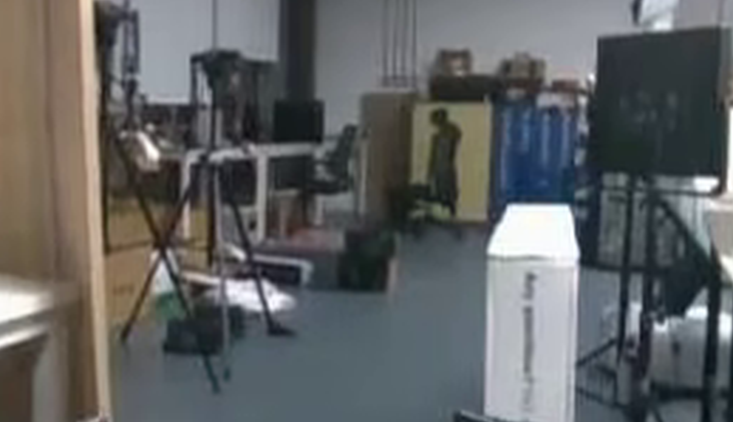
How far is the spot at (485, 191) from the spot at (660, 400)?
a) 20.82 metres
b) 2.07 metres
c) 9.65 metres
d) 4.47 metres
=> d
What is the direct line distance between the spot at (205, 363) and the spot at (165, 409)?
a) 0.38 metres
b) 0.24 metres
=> a
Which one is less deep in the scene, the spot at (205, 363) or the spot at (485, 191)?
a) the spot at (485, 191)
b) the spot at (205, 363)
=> b
